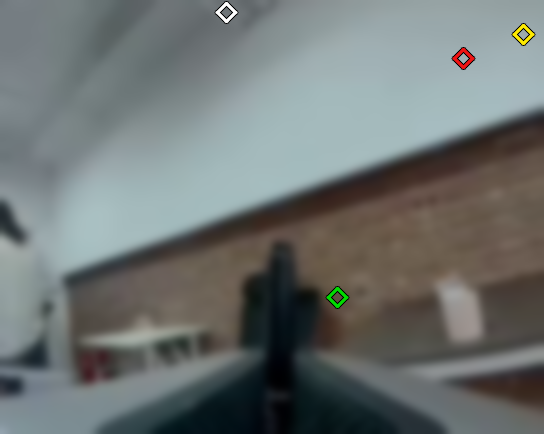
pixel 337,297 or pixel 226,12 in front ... Pixel 337,297.
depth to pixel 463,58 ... 1.17 metres.
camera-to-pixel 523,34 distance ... 1.00 metres.
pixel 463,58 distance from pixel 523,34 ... 0.32 metres.
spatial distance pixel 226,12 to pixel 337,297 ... 2.06 metres.
